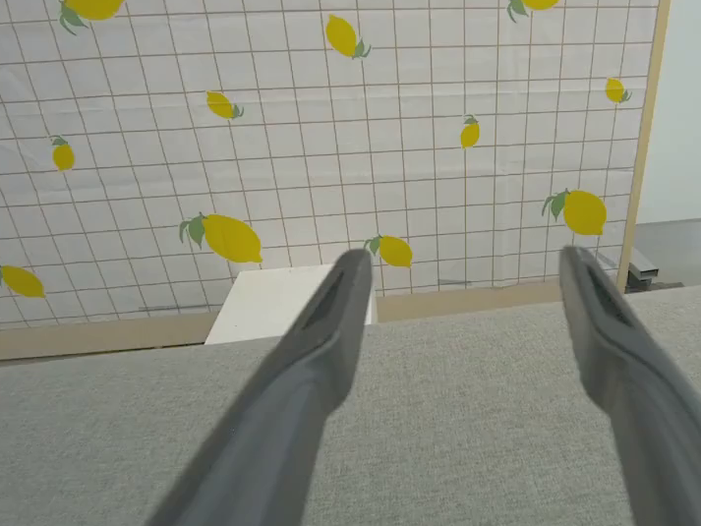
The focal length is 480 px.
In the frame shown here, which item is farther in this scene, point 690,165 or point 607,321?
point 690,165

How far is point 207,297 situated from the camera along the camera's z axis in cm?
88.9

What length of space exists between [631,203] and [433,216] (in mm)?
350

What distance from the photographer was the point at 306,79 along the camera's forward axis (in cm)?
70.0

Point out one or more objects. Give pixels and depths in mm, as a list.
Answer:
- lemon-patterned tiled wall panel (214,138): 748 mm

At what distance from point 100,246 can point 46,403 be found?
58.4 cm

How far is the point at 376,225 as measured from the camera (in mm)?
811

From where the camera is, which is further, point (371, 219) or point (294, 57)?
point (371, 219)

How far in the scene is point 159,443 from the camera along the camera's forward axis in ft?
0.860

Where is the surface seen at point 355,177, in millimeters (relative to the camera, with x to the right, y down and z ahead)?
(7, -136, 770)

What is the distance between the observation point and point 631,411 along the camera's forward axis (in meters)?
0.080

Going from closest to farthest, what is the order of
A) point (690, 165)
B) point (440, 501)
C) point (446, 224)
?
point (440, 501) → point (446, 224) → point (690, 165)

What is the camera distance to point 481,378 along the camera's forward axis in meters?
0.263

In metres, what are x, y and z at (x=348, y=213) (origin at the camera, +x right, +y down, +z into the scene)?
(-0.003, -0.082, 0.802)

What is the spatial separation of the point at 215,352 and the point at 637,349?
0.951 ft

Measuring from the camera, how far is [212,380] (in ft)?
0.998

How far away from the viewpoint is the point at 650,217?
97.2cm

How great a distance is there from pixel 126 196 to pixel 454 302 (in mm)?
554
